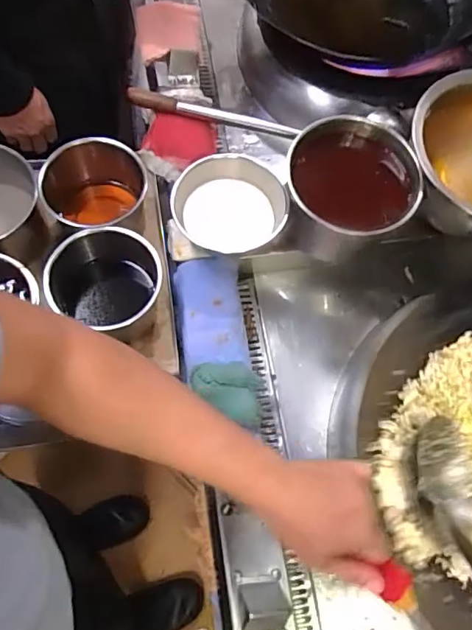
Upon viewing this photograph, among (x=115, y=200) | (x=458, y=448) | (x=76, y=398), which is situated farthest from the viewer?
(x=115, y=200)

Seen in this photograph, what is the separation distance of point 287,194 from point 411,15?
0.610 meters

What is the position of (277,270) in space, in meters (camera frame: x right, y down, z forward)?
(0.071, -0.076, 0.865)

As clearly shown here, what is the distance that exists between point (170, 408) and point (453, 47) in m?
0.806

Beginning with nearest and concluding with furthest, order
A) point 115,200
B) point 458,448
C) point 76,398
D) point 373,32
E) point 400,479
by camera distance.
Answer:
point 76,398 → point 400,479 → point 458,448 → point 115,200 → point 373,32

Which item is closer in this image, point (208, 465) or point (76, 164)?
point (208, 465)

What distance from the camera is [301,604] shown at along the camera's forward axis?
0.675 m

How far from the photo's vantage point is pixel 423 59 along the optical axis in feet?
2.888

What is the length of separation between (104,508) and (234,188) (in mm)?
961

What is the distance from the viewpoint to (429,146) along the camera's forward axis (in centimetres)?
83.0

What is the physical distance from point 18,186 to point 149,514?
3.003 ft

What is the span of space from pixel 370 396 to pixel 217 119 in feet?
1.775

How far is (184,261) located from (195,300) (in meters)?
0.067

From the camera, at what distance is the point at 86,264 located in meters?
0.748

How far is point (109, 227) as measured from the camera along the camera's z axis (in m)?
0.709

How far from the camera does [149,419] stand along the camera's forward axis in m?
0.410

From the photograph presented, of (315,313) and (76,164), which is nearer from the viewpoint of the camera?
(76,164)

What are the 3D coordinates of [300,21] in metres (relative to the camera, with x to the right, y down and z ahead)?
(0.134, -0.623, 1.080)

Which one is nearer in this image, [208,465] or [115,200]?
[208,465]

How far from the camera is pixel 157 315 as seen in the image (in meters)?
0.770

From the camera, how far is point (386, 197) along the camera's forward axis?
0.781 metres

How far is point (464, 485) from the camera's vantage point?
603 millimetres

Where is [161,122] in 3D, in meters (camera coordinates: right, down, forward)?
(-0.129, -0.330, 0.860)
